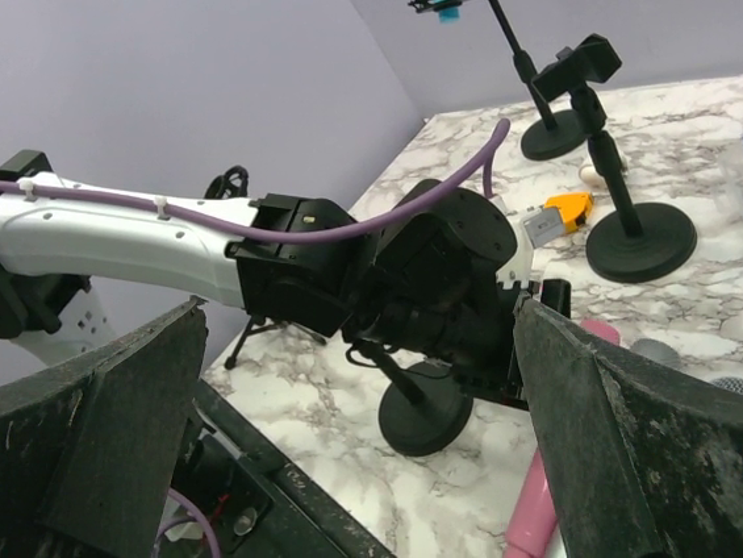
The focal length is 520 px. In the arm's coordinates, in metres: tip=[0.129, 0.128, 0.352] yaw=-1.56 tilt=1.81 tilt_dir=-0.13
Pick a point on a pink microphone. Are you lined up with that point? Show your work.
Pink microphone: pixel (531, 525)
Going straight down, the gripper lands: below the picture
Offset right in the picture ≈ -0.047 m
Offset up in the picture ≈ 0.089 m
Picture right, in the arm's axes = (cos(yaw), sin(yaw)) = (cos(-1.56), sin(-1.56)) = (0.011, -1.000)
Picture up, in the arm's axes = (-sin(yaw), cos(yaw)) = (1.000, 0.011)
Move = offset right × picture right + offset up × picture up = -0.047 × (0.011, -1.000) + 0.089 × (1.000, 0.011) = (0.088, 0.048) m
New position = tip + move = (0.129, 0.128) + (0.088, 0.048) = (0.217, 0.176) m
Distance to move = √(0.088² + 0.048²) = 0.100 m
Lined up (within 0.02 m)? 0.100 ≥ 0.02, so no
